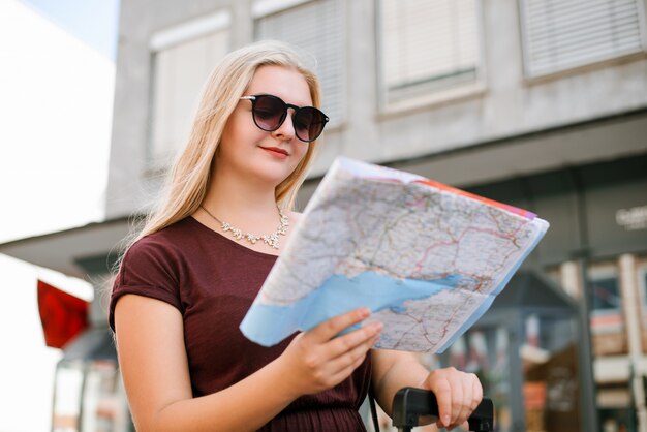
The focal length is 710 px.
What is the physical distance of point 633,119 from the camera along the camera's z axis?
6289mm

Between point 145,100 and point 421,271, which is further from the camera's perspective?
point 145,100

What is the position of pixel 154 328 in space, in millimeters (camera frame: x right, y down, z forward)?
(-330, 219, 1384)

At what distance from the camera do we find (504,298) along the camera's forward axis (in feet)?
23.8

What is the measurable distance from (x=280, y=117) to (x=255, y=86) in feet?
0.41

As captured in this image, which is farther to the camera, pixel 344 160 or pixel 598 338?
pixel 598 338

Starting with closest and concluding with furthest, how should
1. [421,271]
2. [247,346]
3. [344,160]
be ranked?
1. [344,160]
2. [421,271]
3. [247,346]

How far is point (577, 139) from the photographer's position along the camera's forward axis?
6.77m

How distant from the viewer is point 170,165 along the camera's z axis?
6.33ft

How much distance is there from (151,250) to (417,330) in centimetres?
58

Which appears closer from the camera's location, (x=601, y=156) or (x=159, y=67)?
(x=601, y=156)

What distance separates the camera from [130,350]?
1.38 metres

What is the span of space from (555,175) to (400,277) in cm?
675

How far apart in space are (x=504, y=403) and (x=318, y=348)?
6.52m

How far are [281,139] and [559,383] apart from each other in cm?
628

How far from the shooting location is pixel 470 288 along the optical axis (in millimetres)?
1301

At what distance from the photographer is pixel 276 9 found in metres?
9.81

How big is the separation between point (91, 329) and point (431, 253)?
1057 cm

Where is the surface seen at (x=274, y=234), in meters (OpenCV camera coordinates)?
(-0.12, 0.04, 1.70)

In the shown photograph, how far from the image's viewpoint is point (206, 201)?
5.61 ft

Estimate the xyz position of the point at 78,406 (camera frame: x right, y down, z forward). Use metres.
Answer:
(-3.64, 2.83, 10.51)

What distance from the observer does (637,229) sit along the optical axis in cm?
702

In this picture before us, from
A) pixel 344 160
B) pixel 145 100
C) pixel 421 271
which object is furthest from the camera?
pixel 145 100
